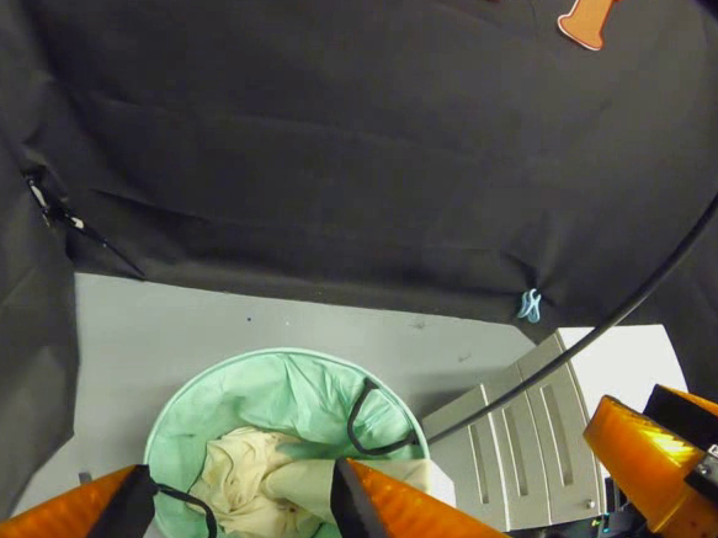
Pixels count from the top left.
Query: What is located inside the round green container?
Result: A crumpled cream-coloured cloth is inside the round green container.
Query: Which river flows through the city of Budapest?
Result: The Danube
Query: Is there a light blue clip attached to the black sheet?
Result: Yes, a light blue clip is attached to the black sheet.
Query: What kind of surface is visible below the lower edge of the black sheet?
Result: A plain grey surface
Query: At what distance from the camera does the laundry hamper at <197, 432> appear?
Result: ~56.0 centimetres.
